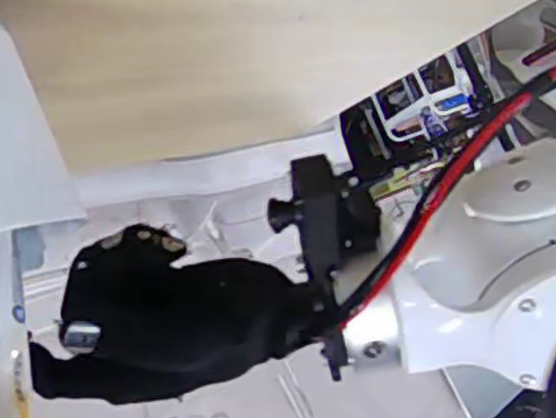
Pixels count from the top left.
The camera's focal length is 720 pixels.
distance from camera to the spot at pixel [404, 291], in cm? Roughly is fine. 36 cm
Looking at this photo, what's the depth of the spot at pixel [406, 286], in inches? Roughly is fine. 14 in
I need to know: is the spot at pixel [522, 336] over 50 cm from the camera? Nope
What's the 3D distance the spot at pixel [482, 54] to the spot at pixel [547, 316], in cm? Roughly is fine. 108 cm
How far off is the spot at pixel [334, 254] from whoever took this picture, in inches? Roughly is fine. 15 in
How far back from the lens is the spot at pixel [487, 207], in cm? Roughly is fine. 36 cm
